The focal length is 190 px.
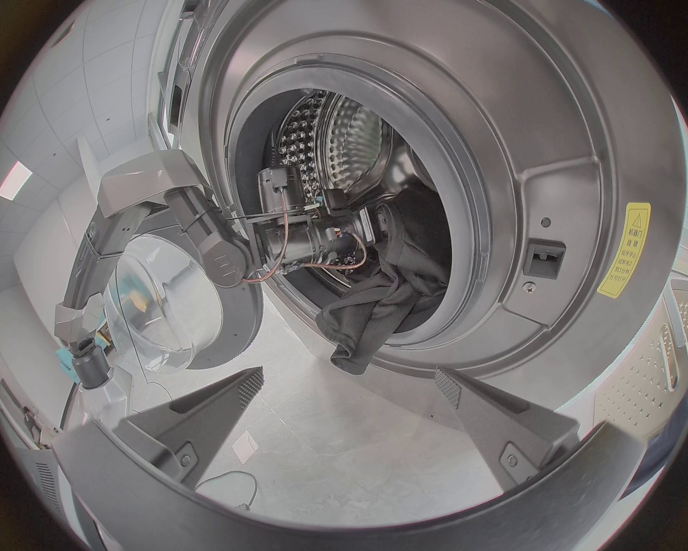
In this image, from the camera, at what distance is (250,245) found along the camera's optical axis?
7.44 inches

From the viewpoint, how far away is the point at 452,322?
14.2 centimetres

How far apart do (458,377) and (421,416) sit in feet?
1.443

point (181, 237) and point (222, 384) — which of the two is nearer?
point (222, 384)

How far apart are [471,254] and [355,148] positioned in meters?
0.408

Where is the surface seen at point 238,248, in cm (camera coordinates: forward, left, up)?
(17.9, 11.1, 2.9)

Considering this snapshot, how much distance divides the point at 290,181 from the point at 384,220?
0.120 meters

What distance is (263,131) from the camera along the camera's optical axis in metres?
0.170

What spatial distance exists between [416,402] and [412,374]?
0.459 ft

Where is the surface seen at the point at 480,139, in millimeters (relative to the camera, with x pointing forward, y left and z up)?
(62, -64, 64)

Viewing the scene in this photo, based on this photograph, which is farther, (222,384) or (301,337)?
(301,337)

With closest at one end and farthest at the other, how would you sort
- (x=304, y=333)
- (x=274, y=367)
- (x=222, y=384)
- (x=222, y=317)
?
(x=222, y=384), (x=222, y=317), (x=304, y=333), (x=274, y=367)

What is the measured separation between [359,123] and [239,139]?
30.7cm

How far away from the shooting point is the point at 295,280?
327 millimetres

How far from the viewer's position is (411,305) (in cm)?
24.1

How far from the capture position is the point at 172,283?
0.836ft

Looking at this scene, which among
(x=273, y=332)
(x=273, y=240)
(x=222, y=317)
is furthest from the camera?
(x=273, y=332)

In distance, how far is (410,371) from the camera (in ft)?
0.818

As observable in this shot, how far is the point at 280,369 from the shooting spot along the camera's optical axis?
63.4 centimetres

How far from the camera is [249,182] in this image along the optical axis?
9.04 inches

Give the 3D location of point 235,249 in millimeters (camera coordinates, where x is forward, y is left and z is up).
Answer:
(177, 114, 27)

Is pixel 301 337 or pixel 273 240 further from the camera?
pixel 301 337
